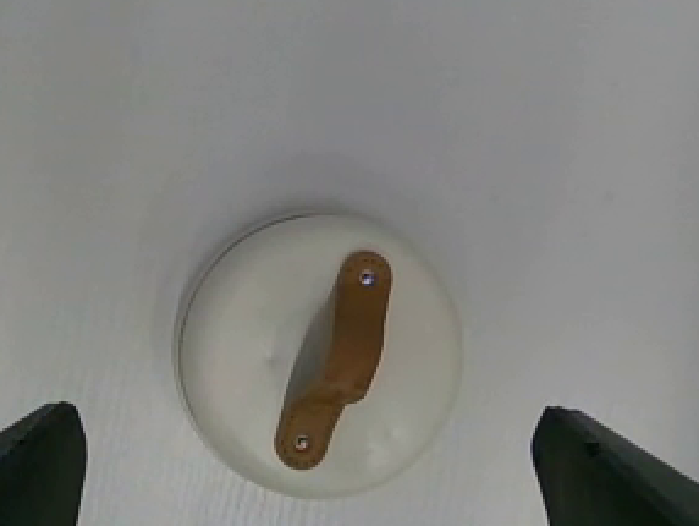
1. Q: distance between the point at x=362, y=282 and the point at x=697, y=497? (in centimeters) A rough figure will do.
About 24 cm apart.
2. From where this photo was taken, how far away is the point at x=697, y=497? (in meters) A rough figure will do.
The camera is 0.10 m from the point at x=697, y=497.
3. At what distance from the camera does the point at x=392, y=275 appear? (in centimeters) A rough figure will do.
Roughly 36 cm from the viewpoint.
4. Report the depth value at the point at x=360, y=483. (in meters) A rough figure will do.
Around 0.36 m.
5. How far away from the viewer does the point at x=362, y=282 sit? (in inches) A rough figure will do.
Depth: 14 in.
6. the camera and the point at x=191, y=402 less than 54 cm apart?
Yes
